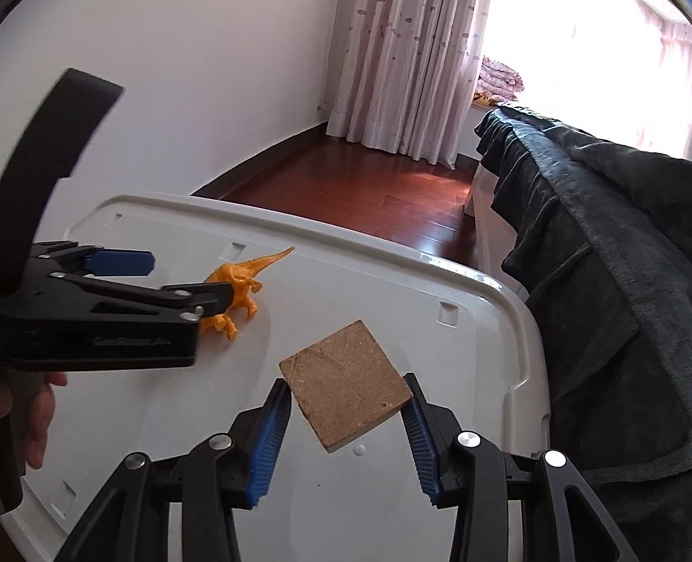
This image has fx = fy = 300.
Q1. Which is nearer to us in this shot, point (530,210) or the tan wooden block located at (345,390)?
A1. tan wooden block located at (345,390)

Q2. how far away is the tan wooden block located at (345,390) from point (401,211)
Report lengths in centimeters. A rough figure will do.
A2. 114

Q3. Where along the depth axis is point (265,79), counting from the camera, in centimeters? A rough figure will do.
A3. 104

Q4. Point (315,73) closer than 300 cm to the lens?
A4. Yes

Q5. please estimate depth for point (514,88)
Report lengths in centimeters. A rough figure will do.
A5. 136

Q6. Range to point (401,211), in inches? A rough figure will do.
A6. 46

